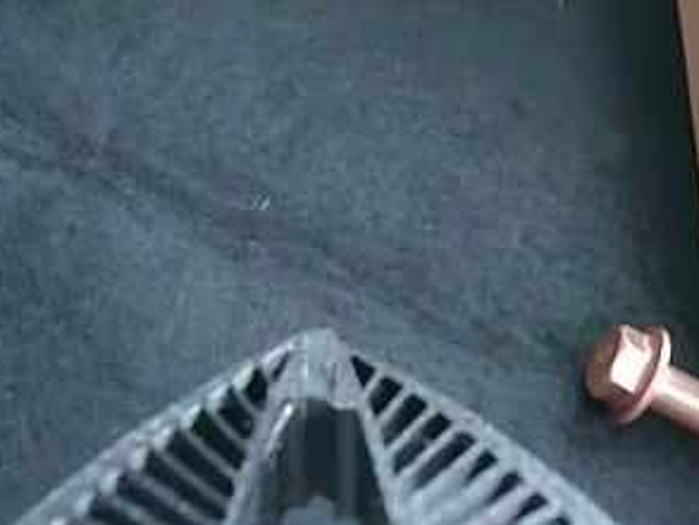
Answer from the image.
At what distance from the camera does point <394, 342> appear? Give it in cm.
20.8 cm.
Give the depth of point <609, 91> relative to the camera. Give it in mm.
257 mm.
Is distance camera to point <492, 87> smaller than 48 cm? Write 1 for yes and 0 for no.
1
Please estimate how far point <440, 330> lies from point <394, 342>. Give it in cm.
1.0 cm.
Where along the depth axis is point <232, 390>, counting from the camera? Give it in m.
0.117 m.
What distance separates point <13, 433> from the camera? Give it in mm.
183 mm.
